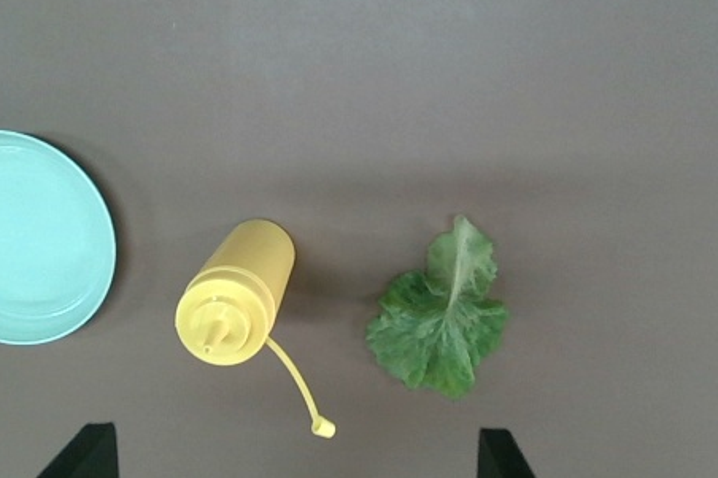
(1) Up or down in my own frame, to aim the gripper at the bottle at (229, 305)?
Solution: down
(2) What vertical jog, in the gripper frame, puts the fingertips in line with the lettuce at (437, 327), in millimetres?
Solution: down by 82 millimetres
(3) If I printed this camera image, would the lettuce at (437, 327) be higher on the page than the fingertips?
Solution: yes
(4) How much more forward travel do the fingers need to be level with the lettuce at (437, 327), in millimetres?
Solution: 382 millimetres
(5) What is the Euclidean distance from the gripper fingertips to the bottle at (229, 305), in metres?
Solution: 0.236 metres
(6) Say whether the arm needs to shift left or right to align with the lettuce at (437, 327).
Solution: right
